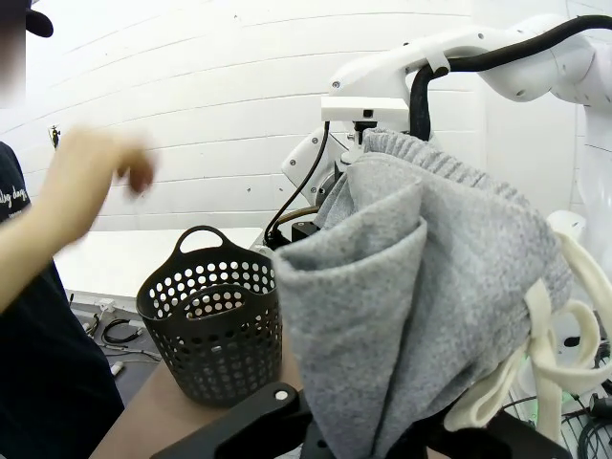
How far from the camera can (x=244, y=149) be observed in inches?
64.31

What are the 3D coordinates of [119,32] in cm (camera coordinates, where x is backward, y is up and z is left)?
(-151.0, 113.7, 104.9)

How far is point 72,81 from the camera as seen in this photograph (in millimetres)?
1635

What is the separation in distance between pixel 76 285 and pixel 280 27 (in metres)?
1.402

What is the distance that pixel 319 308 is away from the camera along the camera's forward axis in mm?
65

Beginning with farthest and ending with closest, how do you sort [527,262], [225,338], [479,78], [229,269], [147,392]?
[479,78], [229,269], [147,392], [225,338], [527,262]

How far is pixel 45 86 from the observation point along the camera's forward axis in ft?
5.436

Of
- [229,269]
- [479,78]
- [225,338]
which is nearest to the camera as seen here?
[225,338]

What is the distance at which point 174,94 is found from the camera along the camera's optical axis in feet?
5.248

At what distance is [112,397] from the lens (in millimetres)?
512

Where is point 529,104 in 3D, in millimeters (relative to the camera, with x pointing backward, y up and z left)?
(-1330, 619, -1071)

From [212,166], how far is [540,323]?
173.5 cm

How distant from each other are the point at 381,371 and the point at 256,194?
164.3 centimetres

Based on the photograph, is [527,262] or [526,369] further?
[526,369]

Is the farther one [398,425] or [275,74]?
[275,74]

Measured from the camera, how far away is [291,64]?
149.9 cm

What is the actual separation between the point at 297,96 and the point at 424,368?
162.2 cm

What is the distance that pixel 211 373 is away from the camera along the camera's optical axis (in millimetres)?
462

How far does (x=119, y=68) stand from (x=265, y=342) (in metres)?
1.826

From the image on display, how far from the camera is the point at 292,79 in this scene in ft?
4.987

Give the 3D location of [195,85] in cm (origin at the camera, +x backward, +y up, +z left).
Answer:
(-157.5, 74.9, 55.4)

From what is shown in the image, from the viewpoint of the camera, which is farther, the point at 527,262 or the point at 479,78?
the point at 479,78

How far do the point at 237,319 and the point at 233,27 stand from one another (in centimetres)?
154.2
